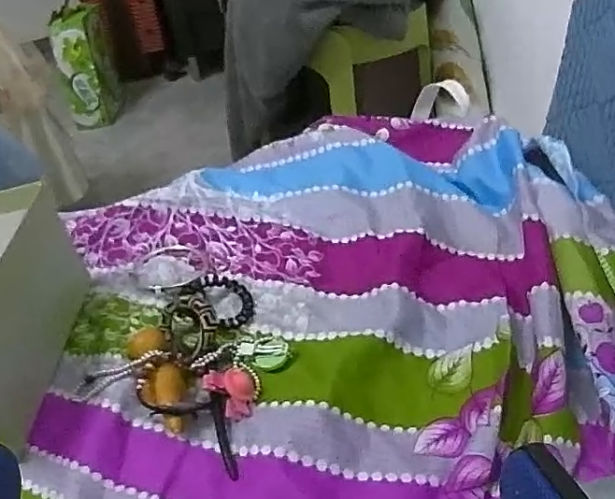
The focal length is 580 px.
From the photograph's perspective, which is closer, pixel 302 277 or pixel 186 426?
pixel 186 426

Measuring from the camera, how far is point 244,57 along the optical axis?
935 millimetres

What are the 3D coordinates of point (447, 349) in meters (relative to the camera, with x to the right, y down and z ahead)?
(0.102, 0.071, 0.402)

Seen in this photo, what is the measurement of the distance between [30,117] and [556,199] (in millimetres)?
931

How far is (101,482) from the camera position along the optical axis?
1.067ft

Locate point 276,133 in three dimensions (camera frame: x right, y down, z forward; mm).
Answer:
(-58, -222, 1078)

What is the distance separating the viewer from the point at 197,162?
143.7 cm

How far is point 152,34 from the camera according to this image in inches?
69.35

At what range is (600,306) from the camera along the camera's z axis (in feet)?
1.198

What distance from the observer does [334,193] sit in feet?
1.705

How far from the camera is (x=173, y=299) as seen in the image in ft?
1.431

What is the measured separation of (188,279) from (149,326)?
6.0 centimetres

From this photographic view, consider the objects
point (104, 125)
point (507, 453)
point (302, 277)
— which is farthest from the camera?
point (104, 125)

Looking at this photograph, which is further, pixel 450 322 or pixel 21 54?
pixel 21 54

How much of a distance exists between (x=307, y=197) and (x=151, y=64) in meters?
1.524

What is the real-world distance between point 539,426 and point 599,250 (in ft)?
0.453

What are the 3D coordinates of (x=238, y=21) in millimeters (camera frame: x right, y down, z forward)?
(-112, -394, 927)

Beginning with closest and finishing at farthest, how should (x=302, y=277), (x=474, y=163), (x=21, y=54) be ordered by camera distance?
(x=302, y=277)
(x=474, y=163)
(x=21, y=54)

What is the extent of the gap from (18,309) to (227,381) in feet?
0.506

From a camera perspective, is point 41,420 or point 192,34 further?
point 192,34

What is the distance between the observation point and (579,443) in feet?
1.039

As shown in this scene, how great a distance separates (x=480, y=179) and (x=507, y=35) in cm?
42.8

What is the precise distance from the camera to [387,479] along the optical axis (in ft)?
1.068
